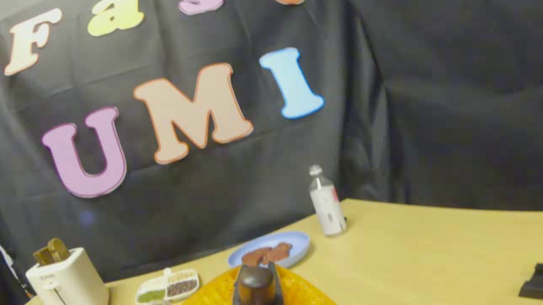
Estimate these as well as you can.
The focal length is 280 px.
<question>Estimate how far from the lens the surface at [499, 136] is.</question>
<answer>About 74.6 centimeters</answer>
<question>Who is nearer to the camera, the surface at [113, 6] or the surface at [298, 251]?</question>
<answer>The surface at [298, 251]</answer>
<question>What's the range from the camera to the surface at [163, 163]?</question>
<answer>About 90.9 centimeters</answer>
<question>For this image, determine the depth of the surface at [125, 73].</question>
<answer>About 88.5 centimeters</answer>
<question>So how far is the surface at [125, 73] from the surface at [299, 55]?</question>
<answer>About 70.1 centimeters</answer>
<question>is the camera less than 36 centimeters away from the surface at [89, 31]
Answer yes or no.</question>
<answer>No</answer>
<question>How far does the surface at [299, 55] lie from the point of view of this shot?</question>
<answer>About 110.4 centimeters</answer>
